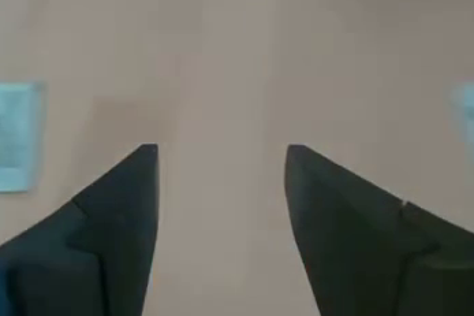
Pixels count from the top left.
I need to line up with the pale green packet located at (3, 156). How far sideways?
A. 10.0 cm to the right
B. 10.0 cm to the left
B.
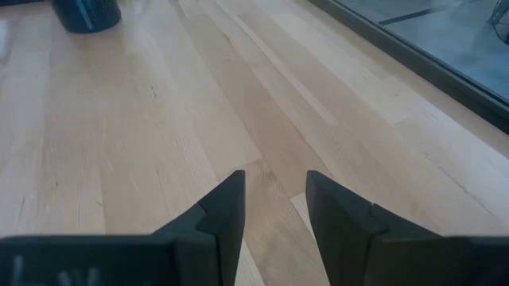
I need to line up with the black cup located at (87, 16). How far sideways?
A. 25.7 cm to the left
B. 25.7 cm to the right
A.
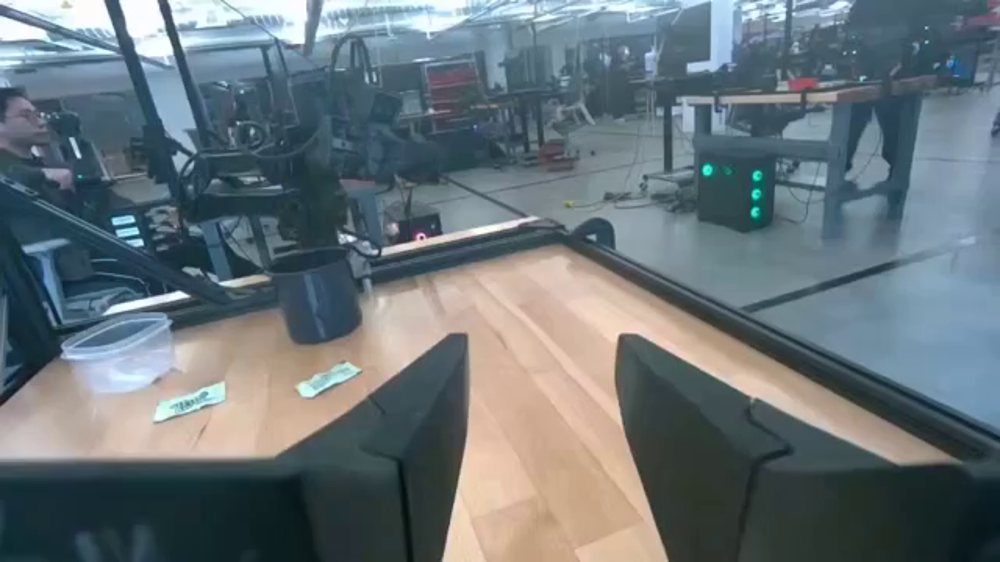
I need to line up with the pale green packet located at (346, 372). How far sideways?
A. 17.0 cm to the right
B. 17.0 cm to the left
B.
